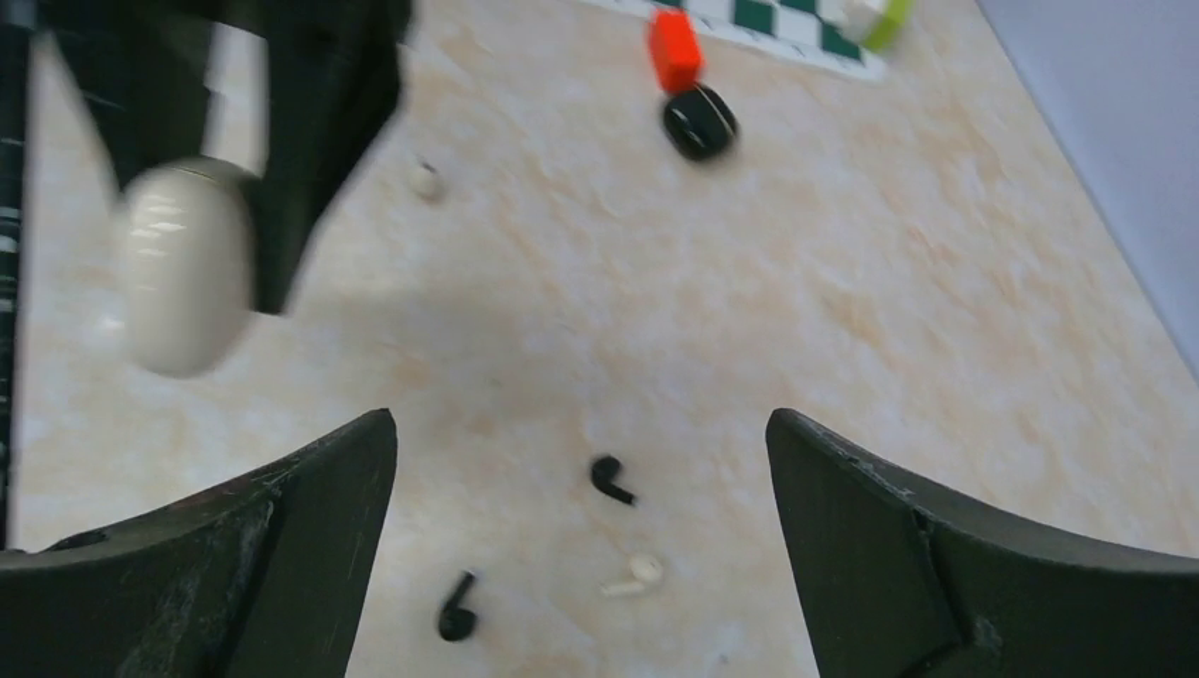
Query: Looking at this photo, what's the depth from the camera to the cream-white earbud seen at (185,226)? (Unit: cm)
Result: Roughly 13.5 centimetres from the viewpoint.
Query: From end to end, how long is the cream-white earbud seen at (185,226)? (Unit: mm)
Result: Around 50 millimetres long.
